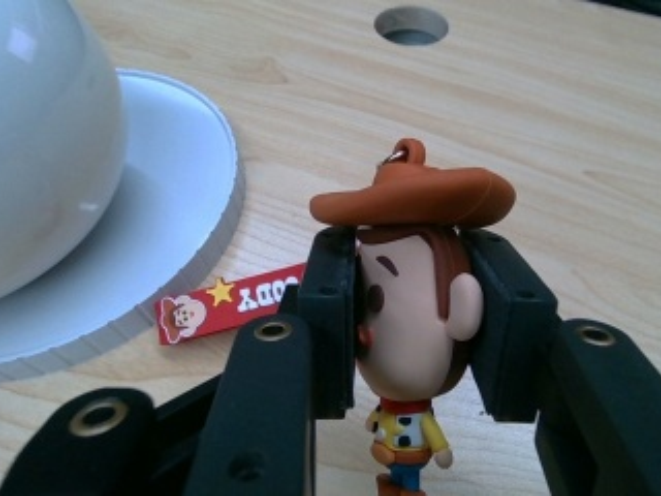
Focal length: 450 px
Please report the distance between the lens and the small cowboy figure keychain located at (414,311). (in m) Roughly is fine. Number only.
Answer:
0.08
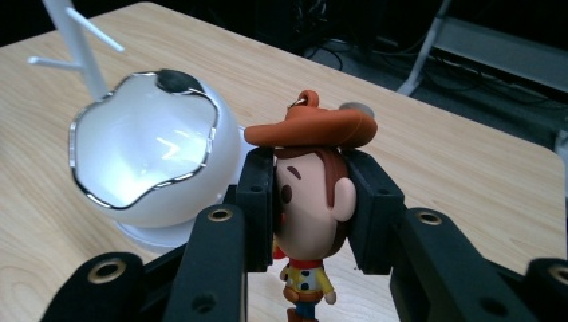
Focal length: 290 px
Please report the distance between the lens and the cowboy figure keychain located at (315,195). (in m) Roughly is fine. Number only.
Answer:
0.09
